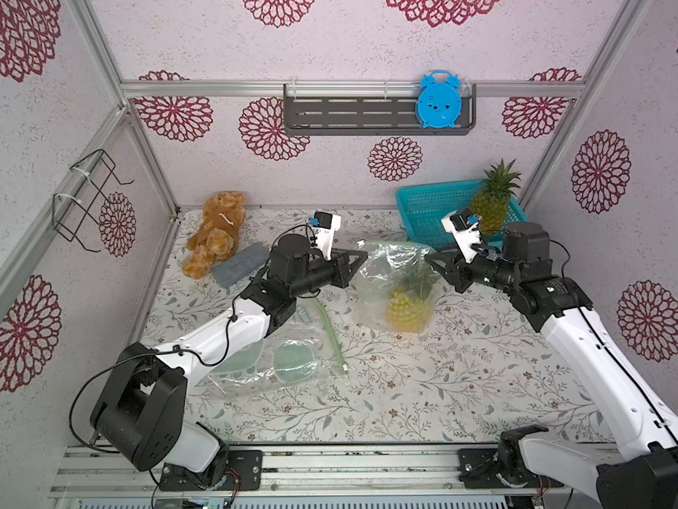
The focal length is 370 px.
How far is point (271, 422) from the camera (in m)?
0.822
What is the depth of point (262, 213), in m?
1.233
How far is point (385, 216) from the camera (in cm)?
122.7
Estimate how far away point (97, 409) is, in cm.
45.1
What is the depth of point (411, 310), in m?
0.861
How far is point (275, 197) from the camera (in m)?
1.258
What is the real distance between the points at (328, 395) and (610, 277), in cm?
74.4
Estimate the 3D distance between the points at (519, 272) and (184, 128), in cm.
93.4
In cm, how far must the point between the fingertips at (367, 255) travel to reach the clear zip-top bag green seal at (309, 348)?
30.1
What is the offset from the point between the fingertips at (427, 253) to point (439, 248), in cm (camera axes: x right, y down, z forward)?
2.0, -1.1, -1.3
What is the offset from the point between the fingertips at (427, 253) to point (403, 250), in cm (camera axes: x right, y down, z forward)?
-4.8, -0.7, 0.7
